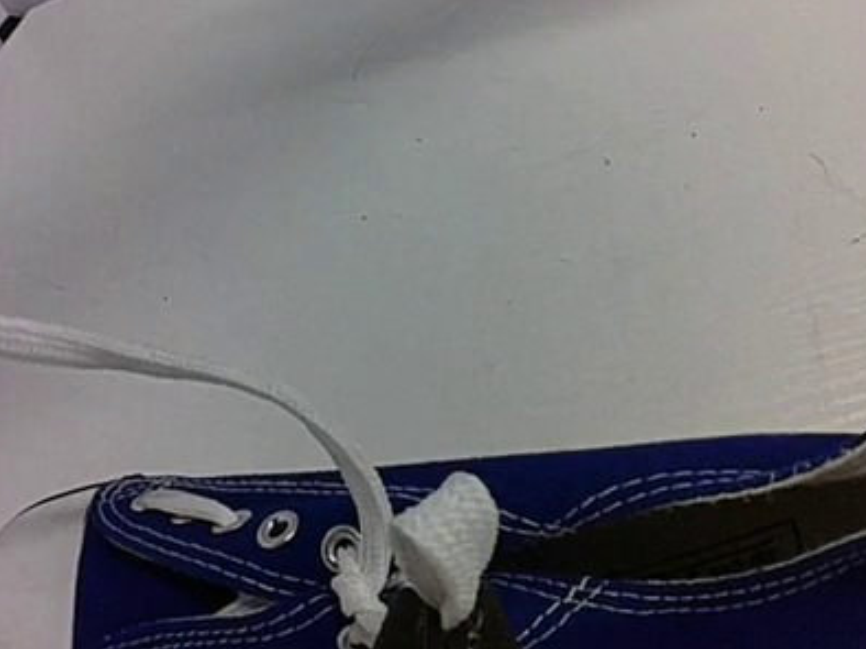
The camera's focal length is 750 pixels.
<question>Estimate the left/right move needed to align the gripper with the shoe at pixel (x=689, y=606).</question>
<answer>Right by 4.2 cm.</answer>
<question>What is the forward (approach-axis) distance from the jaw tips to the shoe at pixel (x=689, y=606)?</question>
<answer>1.7 cm.</answer>
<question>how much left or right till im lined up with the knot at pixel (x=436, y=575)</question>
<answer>Left by 0.2 cm.</answer>
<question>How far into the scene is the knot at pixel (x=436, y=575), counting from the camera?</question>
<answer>8.0 cm.</answer>
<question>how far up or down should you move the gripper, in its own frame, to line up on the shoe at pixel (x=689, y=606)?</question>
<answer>Down by 2.5 cm.</answer>
